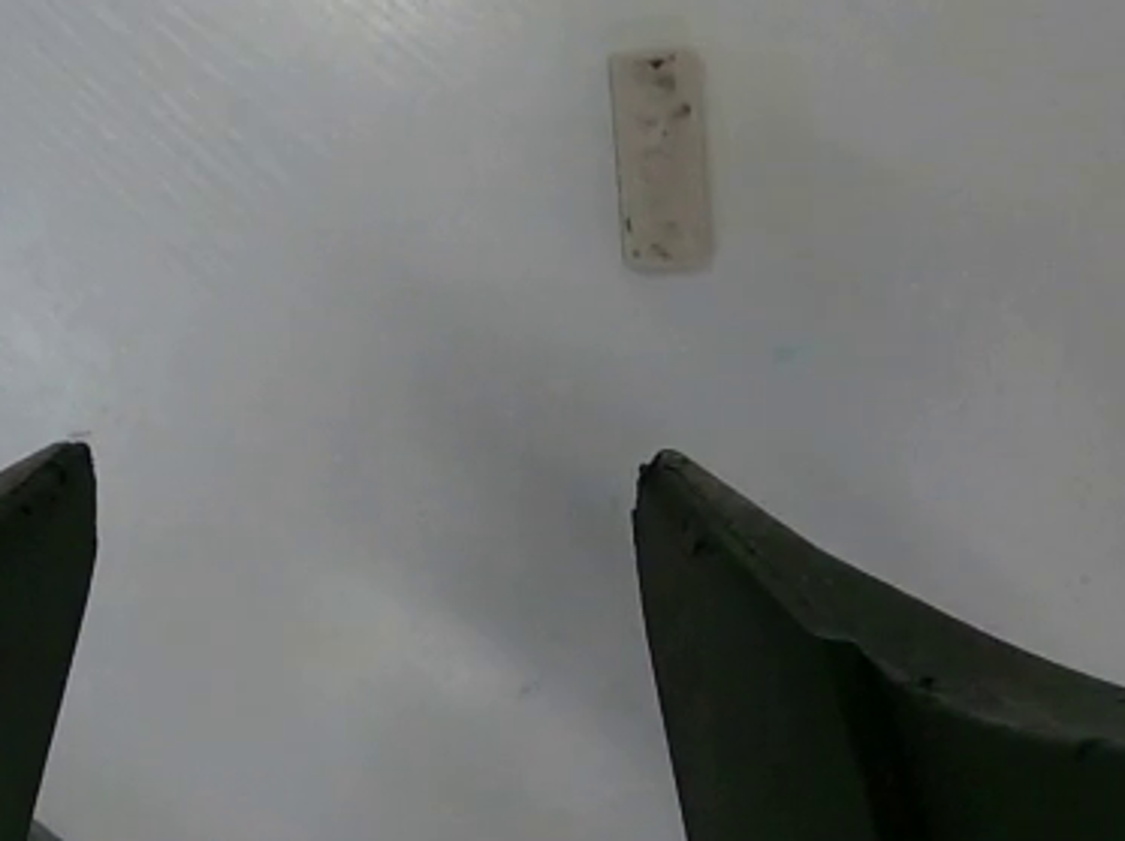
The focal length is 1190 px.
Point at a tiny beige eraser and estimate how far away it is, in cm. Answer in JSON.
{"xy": [652, 82], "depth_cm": 28.8}
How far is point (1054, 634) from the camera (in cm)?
31.8
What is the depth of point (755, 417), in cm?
31.4
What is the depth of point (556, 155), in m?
0.304
